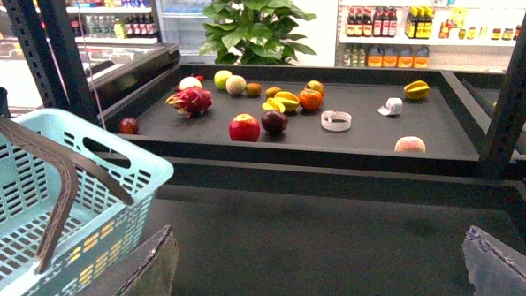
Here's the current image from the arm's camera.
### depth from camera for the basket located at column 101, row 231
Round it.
About 45 centimeters

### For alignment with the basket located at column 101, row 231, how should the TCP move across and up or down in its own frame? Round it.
Left: 24 centimeters / down: 24 centimeters

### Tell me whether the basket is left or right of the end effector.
Left

